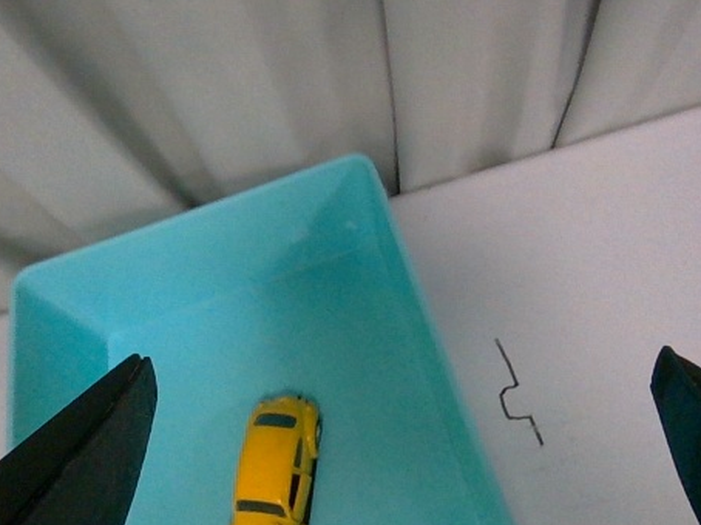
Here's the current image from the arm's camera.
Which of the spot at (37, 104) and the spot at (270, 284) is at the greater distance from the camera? the spot at (270, 284)
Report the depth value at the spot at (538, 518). 36.9 cm
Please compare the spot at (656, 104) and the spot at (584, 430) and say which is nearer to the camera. the spot at (584, 430)
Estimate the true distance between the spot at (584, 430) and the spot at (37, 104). 36.2 cm
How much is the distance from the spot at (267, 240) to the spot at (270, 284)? 5.3 cm
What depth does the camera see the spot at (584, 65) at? 39.7 cm
